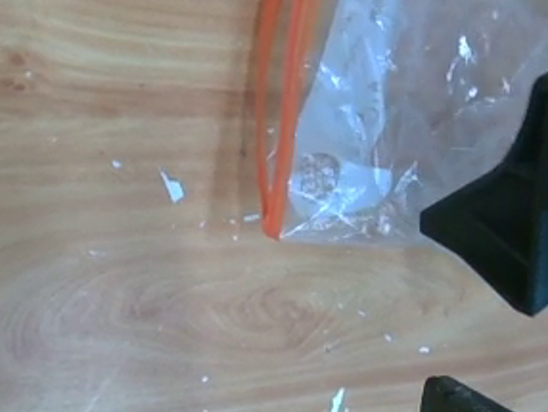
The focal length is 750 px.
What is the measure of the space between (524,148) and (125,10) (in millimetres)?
176

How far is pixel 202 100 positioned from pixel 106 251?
3.36 inches

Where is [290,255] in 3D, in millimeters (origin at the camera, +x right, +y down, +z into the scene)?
(7, 25, 365)

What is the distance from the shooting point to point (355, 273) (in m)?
0.386

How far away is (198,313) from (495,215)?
134 millimetres

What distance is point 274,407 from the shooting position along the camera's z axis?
347 millimetres

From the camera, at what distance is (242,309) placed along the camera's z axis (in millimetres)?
346

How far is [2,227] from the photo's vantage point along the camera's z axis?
29.0 centimetres

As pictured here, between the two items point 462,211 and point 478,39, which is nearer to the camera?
point 462,211

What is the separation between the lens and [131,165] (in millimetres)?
325

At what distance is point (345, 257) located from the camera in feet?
1.256

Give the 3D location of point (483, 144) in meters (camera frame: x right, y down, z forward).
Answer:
(0.120, -0.034, 0.450)

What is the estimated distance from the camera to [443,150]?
431 mm

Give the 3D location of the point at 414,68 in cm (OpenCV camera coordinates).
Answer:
(7.6, -7.4, 42.7)

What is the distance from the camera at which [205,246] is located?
340 millimetres

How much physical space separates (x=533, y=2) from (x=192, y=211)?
10.94 inches

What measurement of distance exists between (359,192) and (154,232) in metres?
0.103

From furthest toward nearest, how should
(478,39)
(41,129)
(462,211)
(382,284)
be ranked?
(478,39)
(382,284)
(462,211)
(41,129)

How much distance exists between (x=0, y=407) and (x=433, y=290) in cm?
23.8

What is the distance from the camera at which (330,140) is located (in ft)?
1.214

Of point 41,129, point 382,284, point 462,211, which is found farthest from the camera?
point 382,284

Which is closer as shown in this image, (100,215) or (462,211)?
(100,215)

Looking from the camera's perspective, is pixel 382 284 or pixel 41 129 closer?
pixel 41 129
